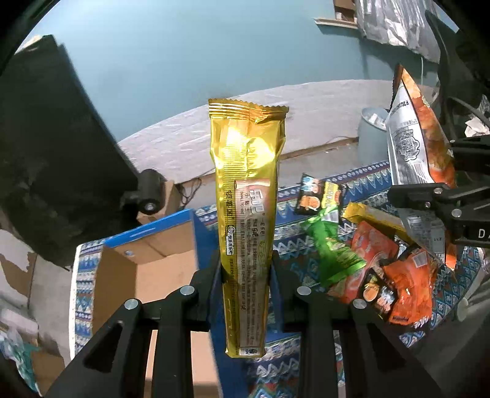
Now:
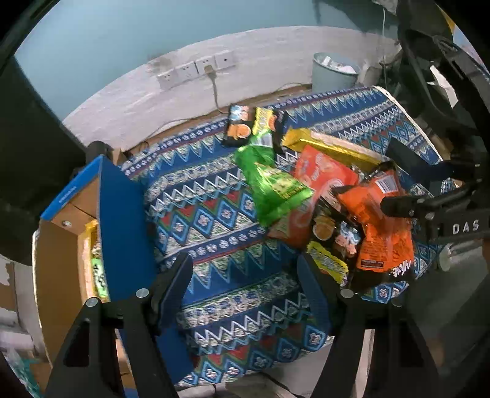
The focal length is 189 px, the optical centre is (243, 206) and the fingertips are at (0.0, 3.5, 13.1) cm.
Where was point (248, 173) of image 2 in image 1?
[319, 245]
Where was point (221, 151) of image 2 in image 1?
[292, 217]
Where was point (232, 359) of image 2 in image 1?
[287, 387]
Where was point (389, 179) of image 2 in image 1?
[422, 255]
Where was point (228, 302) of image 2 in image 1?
[290, 343]
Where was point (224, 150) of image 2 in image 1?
[294, 217]
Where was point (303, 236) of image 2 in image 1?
[353, 296]
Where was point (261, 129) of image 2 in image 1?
[328, 203]
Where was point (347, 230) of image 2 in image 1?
[386, 293]
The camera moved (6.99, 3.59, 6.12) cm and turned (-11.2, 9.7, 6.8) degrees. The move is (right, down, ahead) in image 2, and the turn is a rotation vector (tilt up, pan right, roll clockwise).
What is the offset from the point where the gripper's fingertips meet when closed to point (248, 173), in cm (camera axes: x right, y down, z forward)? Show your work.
Same point in image 1: (319, 245)
Lens distortion: too large to triangulate
Depth by eye ≈ 24.1 cm
Right of the camera = (x − centre x) × depth ÷ focal length = (248 − 243) × 24.1 ÷ 189 = 0.6 cm
Down from the camera = (y − centre y) × depth ÷ focal length = (173 − 206) × 24.1 ÷ 189 = -4.2 cm
From the fingertips = (right, down, depth) − fingertips = (0.6, -4.2, 24.1) − (0.0, 3.5, 13.1) = (0.6, -7.7, 11.0) cm
If I closed now, would that point be between the fingertips? no
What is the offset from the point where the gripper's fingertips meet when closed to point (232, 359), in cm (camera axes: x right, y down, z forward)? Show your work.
Same point in image 1: (287, 387)
Lens distortion: too large to triangulate
Depth by eye ≈ 17.1 cm
Right of the camera ≈ -1.3 cm
Down from the camera ≈ 18.4 cm
From the fingertips = (right, down, depth) − fingertips = (-1.3, 18.4, 17.1) − (0.0, 3.5, 13.1) = (-1.3, 14.9, 4.0) cm
If I closed now, would that point be between the fingertips? no
